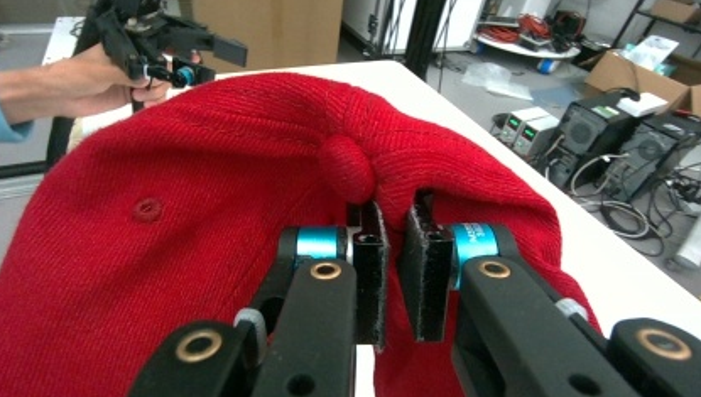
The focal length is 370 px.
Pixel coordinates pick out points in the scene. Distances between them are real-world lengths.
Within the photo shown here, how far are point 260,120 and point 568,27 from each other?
11.543 feet

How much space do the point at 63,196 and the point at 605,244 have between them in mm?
524

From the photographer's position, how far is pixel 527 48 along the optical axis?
8.703 feet

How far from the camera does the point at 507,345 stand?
54mm

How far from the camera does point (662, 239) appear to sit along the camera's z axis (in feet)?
4.89

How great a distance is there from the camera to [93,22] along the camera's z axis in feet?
1.15

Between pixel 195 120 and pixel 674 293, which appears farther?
pixel 674 293

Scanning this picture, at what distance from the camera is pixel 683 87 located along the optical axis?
1.95m

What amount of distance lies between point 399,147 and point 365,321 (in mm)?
43

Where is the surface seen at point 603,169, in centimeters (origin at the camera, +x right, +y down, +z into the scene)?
(111.0, -12.6, 160.5)

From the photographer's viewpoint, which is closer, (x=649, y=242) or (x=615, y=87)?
(x=649, y=242)

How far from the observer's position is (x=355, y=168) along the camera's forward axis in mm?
95

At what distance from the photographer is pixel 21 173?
121.7 cm

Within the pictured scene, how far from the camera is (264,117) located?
0.10 metres

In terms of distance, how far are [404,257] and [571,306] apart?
0.127ft

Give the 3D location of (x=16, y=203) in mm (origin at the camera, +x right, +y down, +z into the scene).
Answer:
(-1125, 17, 1217)

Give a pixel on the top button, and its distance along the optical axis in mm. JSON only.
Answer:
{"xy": [350, 169], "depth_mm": 95}

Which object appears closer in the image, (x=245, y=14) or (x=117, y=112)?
(x=117, y=112)
